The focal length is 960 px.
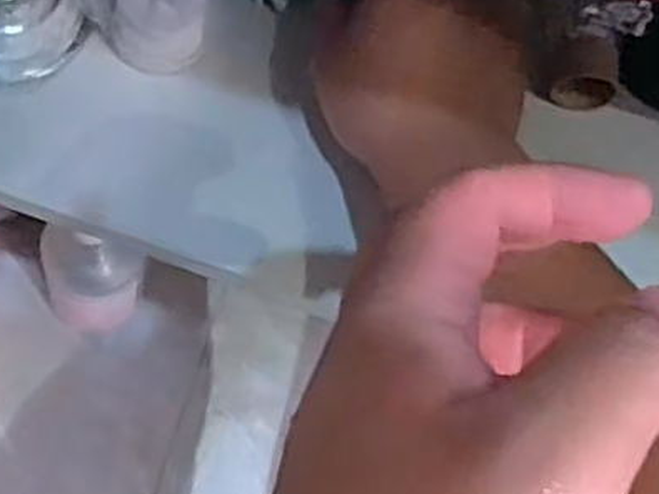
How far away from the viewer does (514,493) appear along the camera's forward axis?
183 millimetres

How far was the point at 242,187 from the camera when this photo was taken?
0.485 metres

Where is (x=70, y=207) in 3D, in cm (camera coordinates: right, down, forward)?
(-12.9, -1.9, 46.1)

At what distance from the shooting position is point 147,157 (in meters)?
0.481

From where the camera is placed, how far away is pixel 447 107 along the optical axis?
1.396 ft

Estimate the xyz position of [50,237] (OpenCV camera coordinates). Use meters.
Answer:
(-0.204, -0.006, 0.678)

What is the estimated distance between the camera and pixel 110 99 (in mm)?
489

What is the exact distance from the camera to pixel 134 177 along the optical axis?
47.4cm

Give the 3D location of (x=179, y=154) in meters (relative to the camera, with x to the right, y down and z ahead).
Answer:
(-0.078, -0.048, 0.486)

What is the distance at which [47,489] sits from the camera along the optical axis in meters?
0.733

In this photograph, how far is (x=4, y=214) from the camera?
77.2 cm

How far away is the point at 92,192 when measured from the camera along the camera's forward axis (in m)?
0.466
